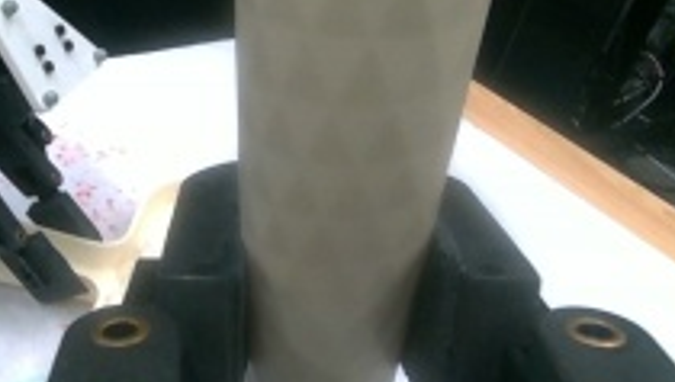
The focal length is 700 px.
Query: what depth is the spot at pixel (249, 200) at
Result: 82 mm
Query: Which one is farther, camera-wise: the spot at pixel (377, 223) or the spot at pixel (94, 245)?
Result: The spot at pixel (94, 245)
Query: Work out how far the spot at pixel (657, 24) is from the camera's viewpoint.
Result: 1807 mm
